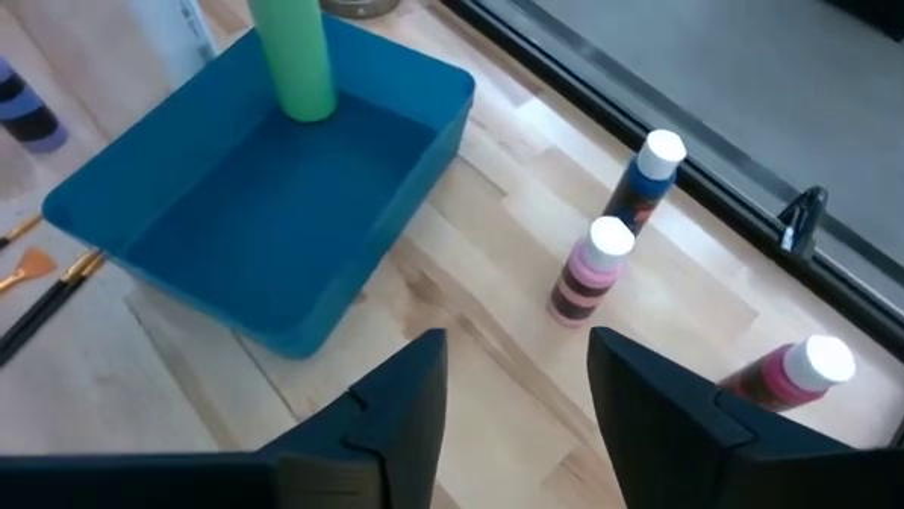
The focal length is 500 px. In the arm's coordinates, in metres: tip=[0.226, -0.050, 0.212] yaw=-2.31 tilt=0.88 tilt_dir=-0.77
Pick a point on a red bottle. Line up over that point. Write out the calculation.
Red bottle: pixel (791, 373)
Where the gripper would land: (484, 481)
Gap right in the image ~ 0.169 m
Gap up in the image ~ 0.047 m
Image right, in the arm's axes = (cos(yaw), sin(yaw)) = (cos(-2.31), sin(-2.31)) = (-0.674, -0.739)
Image up, in the arm's axes = (-sin(yaw), cos(yaw)) = (0.739, -0.674)
Move = gap right * image right + gap up * image up = 0.169 * (-0.674, -0.739) + 0.047 * (0.739, -0.674) = (-0.079, -0.157) m
Target = tip + move = (0.226, -0.050) + (-0.079, -0.157) = (0.147, -0.207) m
Distance to move = sqrt((-0.079)**2 + (-0.157)**2) = 0.176 m
Lined up to begin with (within 0.02 m)? 0.176 >= 0.02, so no
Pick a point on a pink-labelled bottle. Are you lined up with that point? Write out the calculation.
Pink-labelled bottle: pixel (591, 270)
Where the gripper would land: (484, 481)
Gap right in the image ~ 0.062 m
Gap up in the image ~ 0.109 m
Image right, in the arm's axes = (cos(yaw), sin(yaw)) = (cos(-2.31), sin(-2.31)) = (-0.674, -0.739)
Image up, in the arm's axes = (-sin(yaw), cos(yaw)) = (0.739, -0.674)
Move = gap right * image right + gap up * image up = 0.062 * (-0.674, -0.739) + 0.109 * (0.739, -0.674) = (0.039, -0.119) m
Target = tip + move = (0.226, -0.050) + (0.039, -0.119) = (0.265, -0.169) m
Distance to move = sqrt(0.039**2 + (-0.119)**2) = 0.125 m
Lined up (within 0.02 m)? 0.125 >= 0.02, so no
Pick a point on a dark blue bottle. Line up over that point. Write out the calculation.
Dark blue bottle: pixel (647, 176)
Where the gripper would land: (484, 481)
Gap right in the image ~ 0.109 m
Gap up in the image ~ 0.186 m
Image right, in the arm's axes = (cos(yaw), sin(yaw)) = (cos(-2.31), sin(-2.31)) = (-0.674, -0.739)
Image up, in the arm's axes = (-sin(yaw), cos(yaw)) = (0.739, -0.674)
Move = gap right * image right + gap up * image up = 0.109 * (-0.674, -0.739) + 0.186 * (0.739, -0.674) = (0.064, -0.206) m
Target = tip + move = (0.226, -0.050) + (0.064, -0.206) = (0.290, -0.256) m
Distance to move = sqrt(0.064**2 + (-0.206)**2) = 0.216 m
Lined up to begin with (within 0.02 m)? 0.216 >= 0.02, so no
